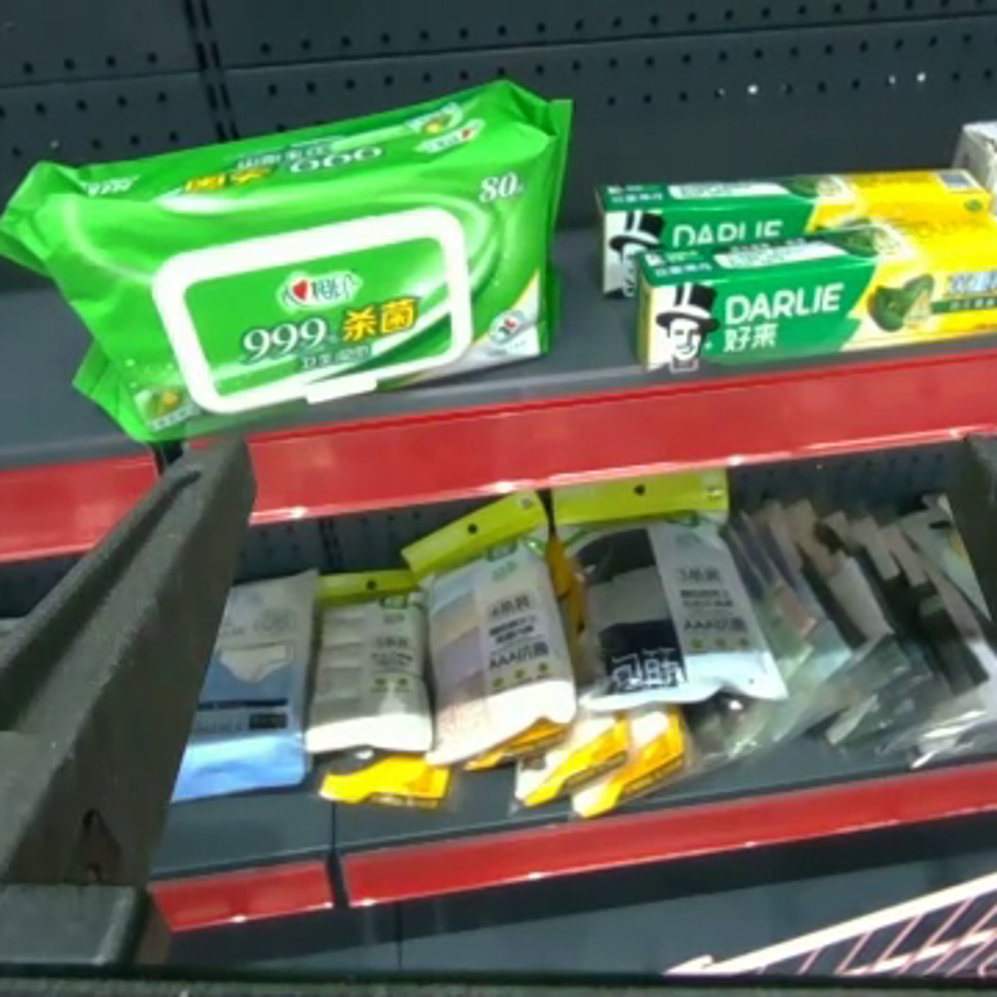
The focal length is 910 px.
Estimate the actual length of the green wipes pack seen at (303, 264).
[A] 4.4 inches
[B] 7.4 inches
B
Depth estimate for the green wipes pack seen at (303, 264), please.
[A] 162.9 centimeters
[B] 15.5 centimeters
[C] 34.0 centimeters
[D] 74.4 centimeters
C
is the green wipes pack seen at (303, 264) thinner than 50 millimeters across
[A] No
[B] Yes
A
